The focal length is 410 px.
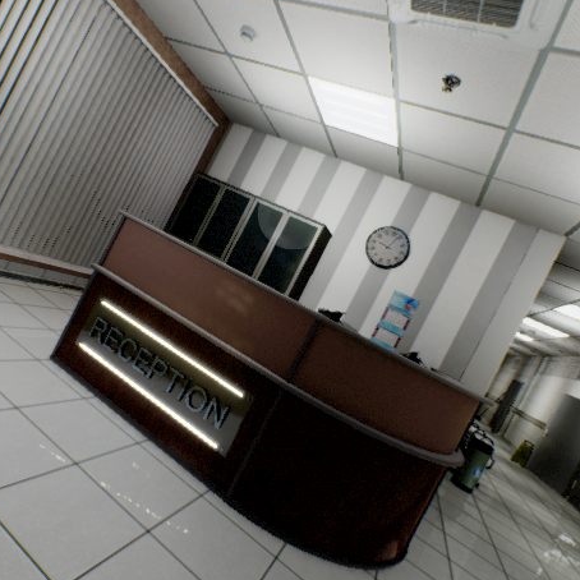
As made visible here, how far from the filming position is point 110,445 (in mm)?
2270

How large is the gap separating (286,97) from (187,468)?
13.8ft

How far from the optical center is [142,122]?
4.93m

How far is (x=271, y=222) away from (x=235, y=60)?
2.04 metres

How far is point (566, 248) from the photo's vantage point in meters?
5.43

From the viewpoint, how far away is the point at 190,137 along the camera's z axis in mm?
5785

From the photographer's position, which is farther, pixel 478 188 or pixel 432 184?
pixel 432 184

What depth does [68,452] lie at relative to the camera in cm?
201

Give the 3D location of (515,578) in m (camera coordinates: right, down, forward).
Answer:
(1.81, 2.34, 3.61)

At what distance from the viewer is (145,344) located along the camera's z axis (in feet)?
8.65

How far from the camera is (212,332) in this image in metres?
2.53

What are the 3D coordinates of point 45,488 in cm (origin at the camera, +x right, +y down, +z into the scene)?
(-106, 86, 171)

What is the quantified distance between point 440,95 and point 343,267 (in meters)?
2.72

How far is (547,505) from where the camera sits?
24.6 feet

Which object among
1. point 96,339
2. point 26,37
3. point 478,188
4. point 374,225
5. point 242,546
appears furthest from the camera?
point 374,225

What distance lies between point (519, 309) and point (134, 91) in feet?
17.3

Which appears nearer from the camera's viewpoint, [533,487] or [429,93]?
[429,93]

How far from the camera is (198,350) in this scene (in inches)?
100.0

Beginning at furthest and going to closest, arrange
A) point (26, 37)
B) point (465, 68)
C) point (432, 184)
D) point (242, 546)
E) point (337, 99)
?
point (432, 184) > point (337, 99) > point (26, 37) > point (465, 68) > point (242, 546)

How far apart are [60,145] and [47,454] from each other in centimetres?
342

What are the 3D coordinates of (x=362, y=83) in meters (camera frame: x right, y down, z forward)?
(0.66, -1.96, 3.87)

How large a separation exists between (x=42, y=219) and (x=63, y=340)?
225cm
